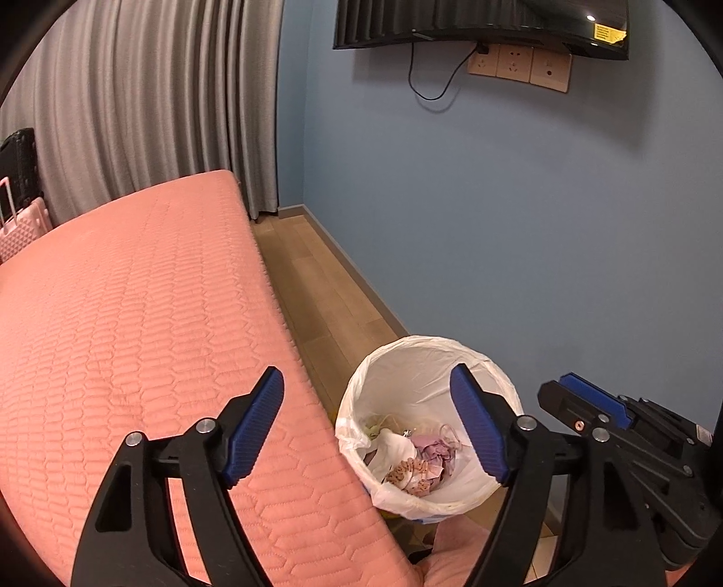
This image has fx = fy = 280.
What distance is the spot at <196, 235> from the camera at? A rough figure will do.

Close to 59 centimeters.

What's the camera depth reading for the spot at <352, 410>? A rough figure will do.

That's 31 centimeters.

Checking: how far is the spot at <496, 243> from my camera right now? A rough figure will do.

About 59 centimeters from the camera.

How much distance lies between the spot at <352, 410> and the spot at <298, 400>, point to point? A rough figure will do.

Around 8 centimeters.

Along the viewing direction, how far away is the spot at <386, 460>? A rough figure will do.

I'd say 40 centimeters.

